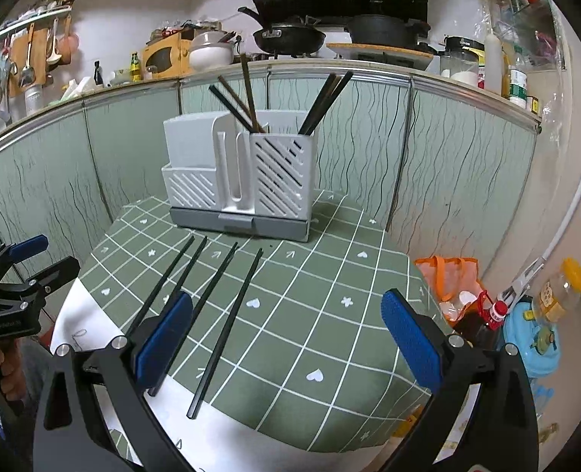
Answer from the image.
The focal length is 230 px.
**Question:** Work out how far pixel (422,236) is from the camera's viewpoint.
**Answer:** 687 mm

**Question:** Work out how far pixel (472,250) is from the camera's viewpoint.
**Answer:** 619 mm

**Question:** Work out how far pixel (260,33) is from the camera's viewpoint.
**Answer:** 691 mm

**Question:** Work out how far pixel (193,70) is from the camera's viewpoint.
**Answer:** 725 mm

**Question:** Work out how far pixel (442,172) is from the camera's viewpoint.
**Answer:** 555 mm

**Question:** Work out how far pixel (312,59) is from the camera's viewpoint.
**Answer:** 557 mm

